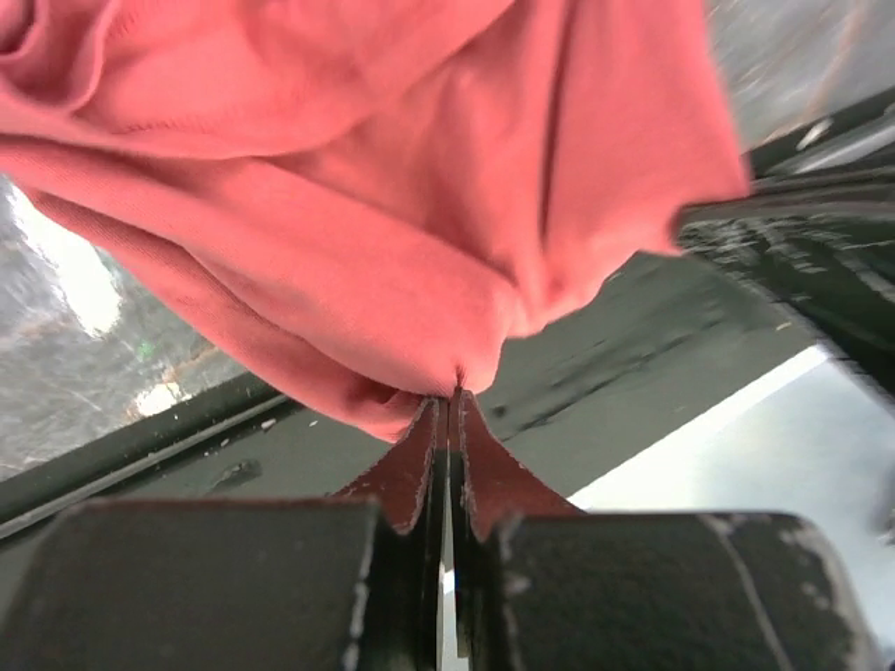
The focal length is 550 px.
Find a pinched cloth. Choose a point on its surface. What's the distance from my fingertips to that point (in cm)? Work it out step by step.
Where the fingertips would meet: at (449, 406), depth ≈ 14.9 cm
Pinched cloth: at (420, 252), depth ≈ 18.6 cm
Forward = object depth - fingertip depth = 18.6 - 14.9 = 3.7 cm
Right of the fingertips ≈ -1.0 cm
Down from the fingertips ≈ -4.8 cm
Straight-line distance = √(forward² + right² + down²) = √(3.7² + (-1.0)² + (-4.8)²) = 6.1 cm
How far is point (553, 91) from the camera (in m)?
0.19
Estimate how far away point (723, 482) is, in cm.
34.6
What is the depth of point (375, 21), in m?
0.18
